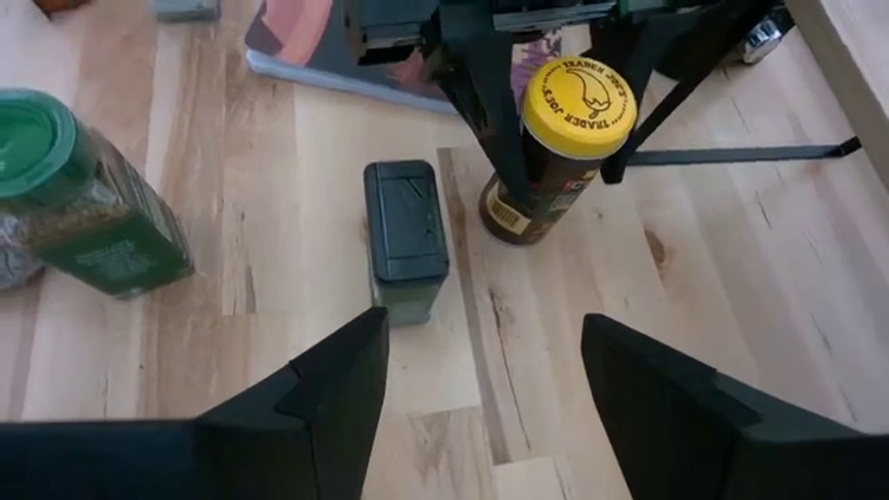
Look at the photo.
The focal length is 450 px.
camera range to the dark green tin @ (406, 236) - 18.7 cm
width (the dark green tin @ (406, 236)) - 3.2 cm
